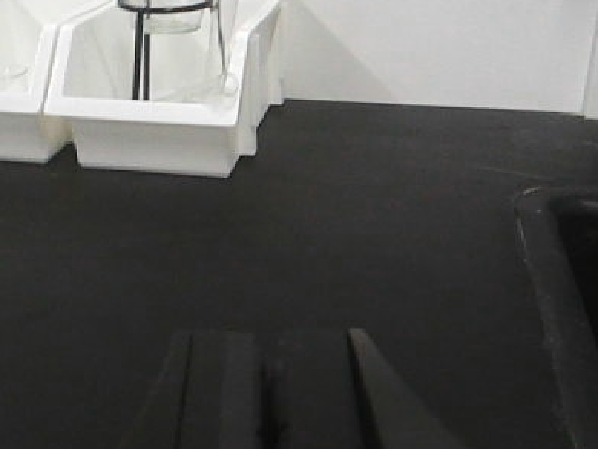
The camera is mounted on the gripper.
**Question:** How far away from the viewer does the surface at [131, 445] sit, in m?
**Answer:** Close to 0.089 m.

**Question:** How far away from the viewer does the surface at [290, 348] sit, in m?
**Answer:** Close to 0.109 m.

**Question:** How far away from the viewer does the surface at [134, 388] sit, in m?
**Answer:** Close to 0.388 m.

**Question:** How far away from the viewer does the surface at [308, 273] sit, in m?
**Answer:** Close to 0.486 m.

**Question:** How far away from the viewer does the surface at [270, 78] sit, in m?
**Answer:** Close to 0.729 m.

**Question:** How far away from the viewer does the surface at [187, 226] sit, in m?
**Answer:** Close to 0.536 m.

